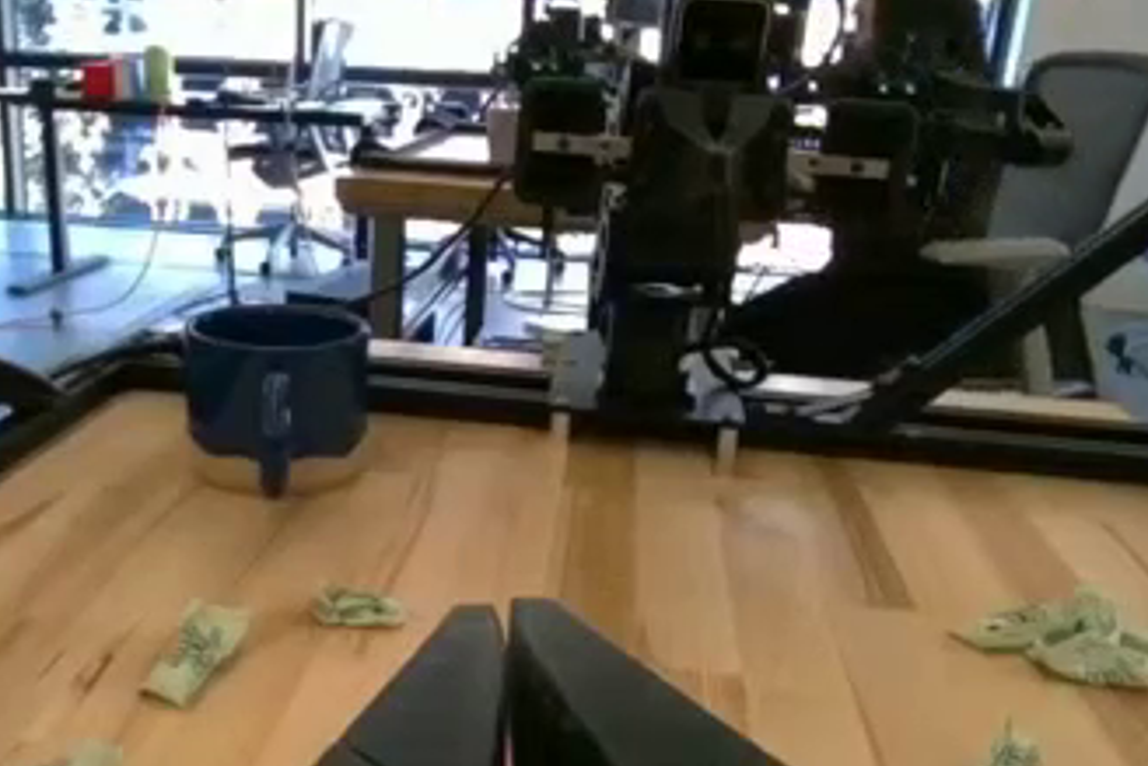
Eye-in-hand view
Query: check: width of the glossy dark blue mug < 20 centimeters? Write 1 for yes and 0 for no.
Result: 1
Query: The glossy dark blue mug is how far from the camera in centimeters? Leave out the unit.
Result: 59.8
